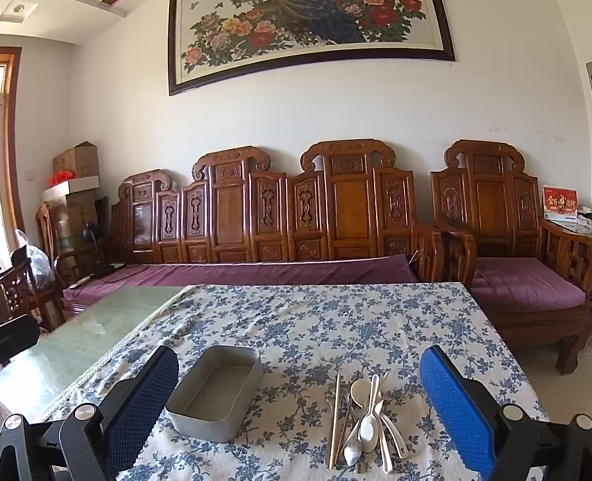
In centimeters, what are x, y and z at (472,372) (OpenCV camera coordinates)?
(35.1, 25.4, 46.9)

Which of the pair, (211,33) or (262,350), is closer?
(262,350)

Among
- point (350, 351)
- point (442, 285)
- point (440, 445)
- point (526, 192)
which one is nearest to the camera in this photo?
point (440, 445)

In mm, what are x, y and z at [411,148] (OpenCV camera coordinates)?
(641, -525, 1523)

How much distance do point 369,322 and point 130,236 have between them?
1.88 metres

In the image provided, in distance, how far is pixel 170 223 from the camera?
1.86 meters

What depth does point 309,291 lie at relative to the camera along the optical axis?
951 millimetres

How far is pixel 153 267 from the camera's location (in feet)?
5.92

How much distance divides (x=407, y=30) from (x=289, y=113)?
89.5 centimetres

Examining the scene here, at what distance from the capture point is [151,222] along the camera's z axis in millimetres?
1904

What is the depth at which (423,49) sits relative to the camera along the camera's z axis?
52.83 inches

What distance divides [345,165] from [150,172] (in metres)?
1.32

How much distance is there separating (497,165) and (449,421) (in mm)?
1753

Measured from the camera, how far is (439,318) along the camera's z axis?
688 mm

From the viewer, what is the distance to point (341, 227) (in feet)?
5.23

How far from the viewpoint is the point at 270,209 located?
169.2cm

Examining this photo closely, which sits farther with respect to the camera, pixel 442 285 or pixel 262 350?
pixel 442 285

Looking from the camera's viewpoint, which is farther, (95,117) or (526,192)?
(95,117)

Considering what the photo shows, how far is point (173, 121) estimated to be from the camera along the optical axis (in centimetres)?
179.3

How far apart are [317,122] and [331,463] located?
1626 millimetres

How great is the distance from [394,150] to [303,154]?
51.2 cm

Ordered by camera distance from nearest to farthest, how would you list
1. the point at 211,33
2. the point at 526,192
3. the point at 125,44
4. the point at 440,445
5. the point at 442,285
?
the point at 440,445, the point at 442,285, the point at 526,192, the point at 211,33, the point at 125,44

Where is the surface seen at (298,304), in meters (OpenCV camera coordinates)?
(0.008, 0.188, 0.857)
